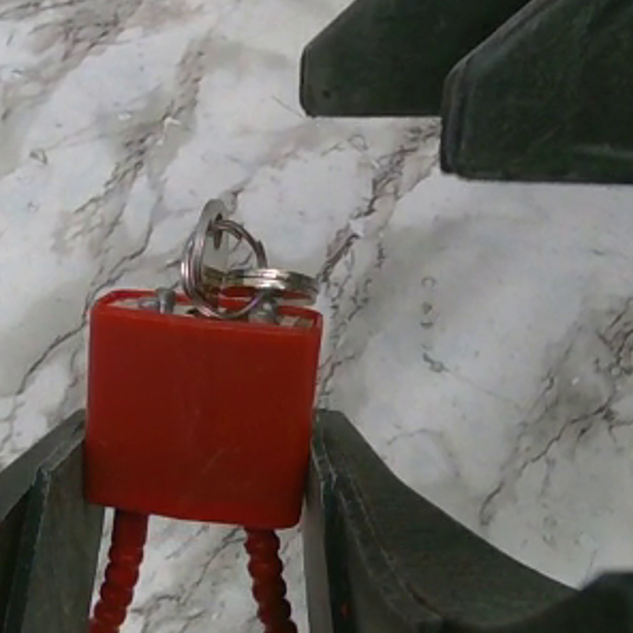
Q: Looking at the red lock seen at <199, 400>, how wide is it?
A) 5.6 cm
B) 3.1 cm
A: B)
Q: How far from the camera would you say the red lock seen at <199, 400> is?
A) 11.7 cm
B) 5.7 cm
A: A)
